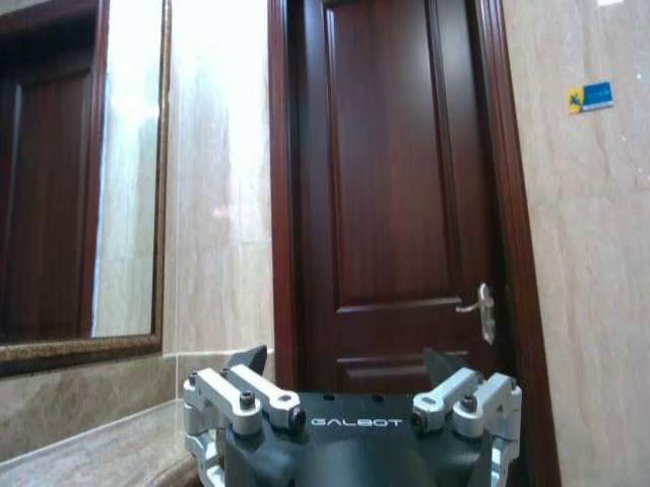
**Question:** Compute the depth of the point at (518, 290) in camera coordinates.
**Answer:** ~1.007 m

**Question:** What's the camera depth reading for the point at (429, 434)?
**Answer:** ~0.123 m

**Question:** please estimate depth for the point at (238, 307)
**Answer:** ~1.191 m

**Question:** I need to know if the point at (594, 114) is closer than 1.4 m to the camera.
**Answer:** Yep

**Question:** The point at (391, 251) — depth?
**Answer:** ~1.214 m

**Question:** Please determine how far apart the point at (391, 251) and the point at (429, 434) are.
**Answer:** ~1.107 m

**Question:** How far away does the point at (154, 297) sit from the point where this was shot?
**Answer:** ~1.107 m

